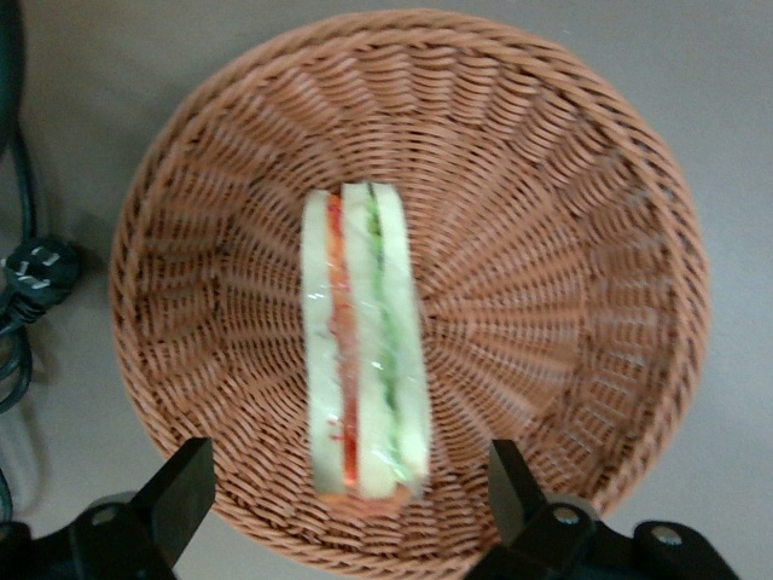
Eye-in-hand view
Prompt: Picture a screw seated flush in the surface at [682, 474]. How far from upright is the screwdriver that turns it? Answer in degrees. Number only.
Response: 0

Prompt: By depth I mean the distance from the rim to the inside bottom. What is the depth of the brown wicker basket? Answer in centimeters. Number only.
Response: 4.4

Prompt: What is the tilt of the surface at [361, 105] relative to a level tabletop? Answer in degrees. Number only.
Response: 57

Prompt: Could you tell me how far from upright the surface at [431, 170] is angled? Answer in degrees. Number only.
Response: 88

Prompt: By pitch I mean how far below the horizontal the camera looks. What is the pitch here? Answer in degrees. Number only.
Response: 77

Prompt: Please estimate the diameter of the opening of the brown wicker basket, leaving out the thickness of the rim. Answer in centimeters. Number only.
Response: 27.4

